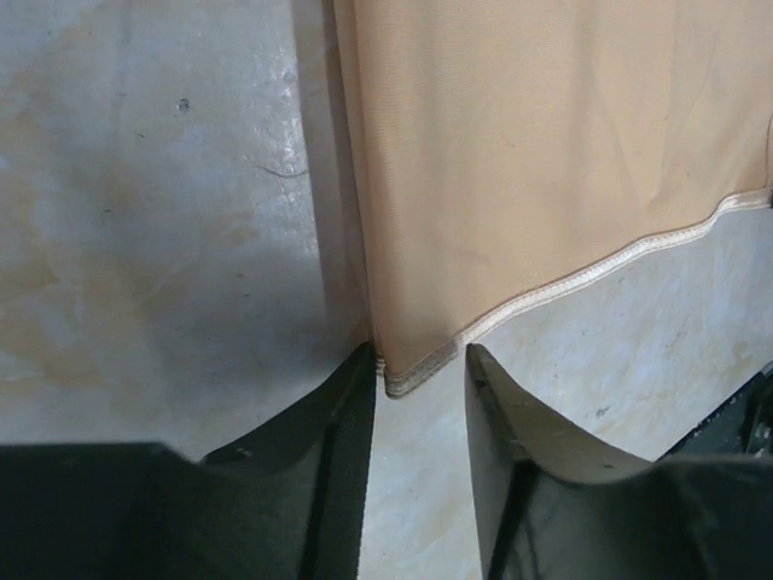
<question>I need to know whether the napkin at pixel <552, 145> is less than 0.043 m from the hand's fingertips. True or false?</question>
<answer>false</answer>
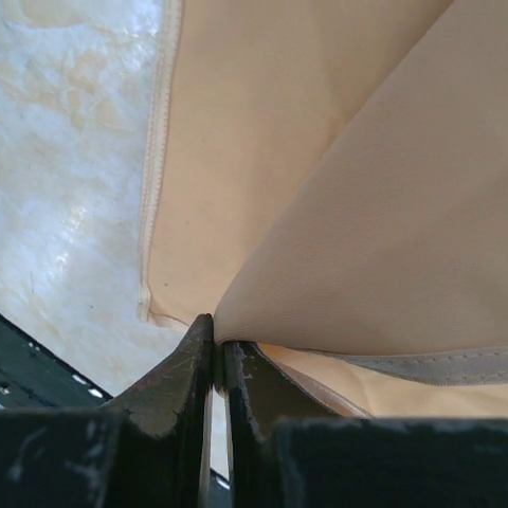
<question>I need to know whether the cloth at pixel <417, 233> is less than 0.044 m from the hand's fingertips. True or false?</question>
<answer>false</answer>
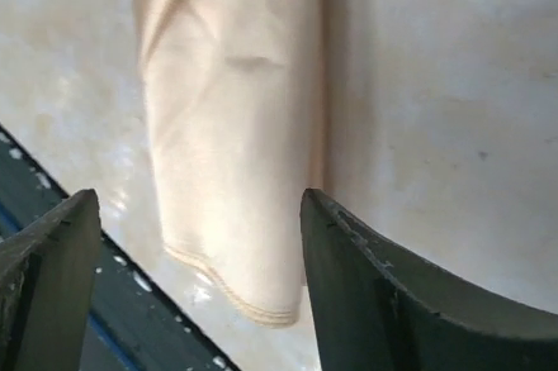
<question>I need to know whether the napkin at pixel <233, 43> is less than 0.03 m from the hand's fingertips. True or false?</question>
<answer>false</answer>
